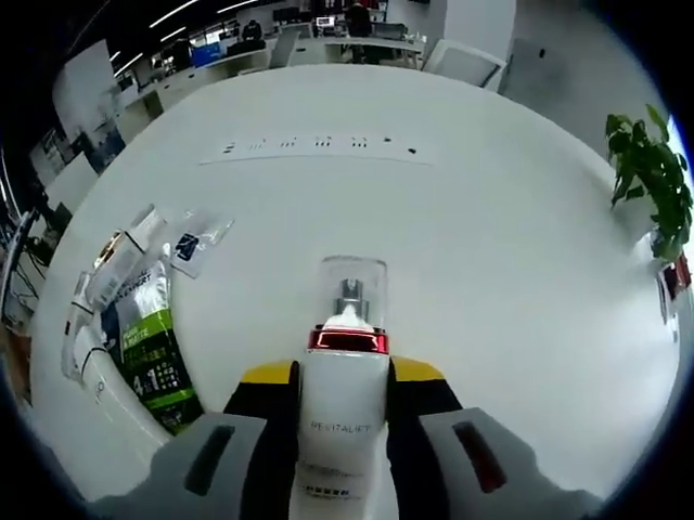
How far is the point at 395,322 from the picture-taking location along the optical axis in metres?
0.137

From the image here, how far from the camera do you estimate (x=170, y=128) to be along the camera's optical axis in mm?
349

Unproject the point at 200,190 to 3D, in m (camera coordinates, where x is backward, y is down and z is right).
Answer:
(-0.209, -0.079, -0.159)

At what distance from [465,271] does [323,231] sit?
0.113 meters

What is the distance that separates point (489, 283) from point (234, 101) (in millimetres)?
561

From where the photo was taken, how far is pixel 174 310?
13.9 centimetres

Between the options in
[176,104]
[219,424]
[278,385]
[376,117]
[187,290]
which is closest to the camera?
[219,424]

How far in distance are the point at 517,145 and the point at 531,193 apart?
153 mm

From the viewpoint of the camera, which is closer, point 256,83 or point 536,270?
point 536,270

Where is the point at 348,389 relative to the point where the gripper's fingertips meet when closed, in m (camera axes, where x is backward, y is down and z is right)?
(0.048, -0.005, -0.009)

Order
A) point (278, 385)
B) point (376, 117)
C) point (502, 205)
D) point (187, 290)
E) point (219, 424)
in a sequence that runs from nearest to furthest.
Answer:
point (219, 424) < point (278, 385) < point (187, 290) < point (502, 205) < point (376, 117)

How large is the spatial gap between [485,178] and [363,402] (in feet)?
0.842

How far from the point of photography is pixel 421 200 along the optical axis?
192 millimetres

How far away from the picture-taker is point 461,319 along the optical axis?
13.6cm

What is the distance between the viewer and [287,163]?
0.732 feet

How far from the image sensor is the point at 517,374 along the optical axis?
0.112 meters

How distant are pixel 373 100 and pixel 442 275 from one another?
1.116 feet

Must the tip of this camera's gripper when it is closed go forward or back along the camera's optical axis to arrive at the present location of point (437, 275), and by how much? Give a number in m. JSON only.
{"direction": "forward", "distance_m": 0.026}

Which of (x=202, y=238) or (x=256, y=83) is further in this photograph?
(x=256, y=83)

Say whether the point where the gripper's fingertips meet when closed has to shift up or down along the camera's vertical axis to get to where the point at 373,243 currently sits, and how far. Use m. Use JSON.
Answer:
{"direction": "up", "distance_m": 0.069}

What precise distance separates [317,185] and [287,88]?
37.8 cm

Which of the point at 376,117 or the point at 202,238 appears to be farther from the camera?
the point at 376,117

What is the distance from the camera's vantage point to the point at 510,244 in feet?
0.550

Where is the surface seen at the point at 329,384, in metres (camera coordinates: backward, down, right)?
(-0.080, 0.048, -0.006)

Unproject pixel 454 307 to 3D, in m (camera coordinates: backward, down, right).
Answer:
(-0.141, 0.031, 0.075)

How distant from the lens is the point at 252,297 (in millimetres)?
147

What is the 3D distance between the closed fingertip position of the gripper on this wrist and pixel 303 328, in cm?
4.0
